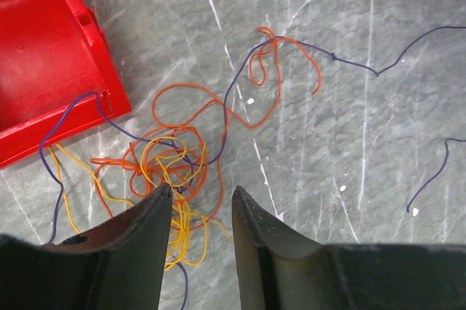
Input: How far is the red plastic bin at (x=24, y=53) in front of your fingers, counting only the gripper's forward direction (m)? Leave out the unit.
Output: 0.14
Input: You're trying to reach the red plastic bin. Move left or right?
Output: left
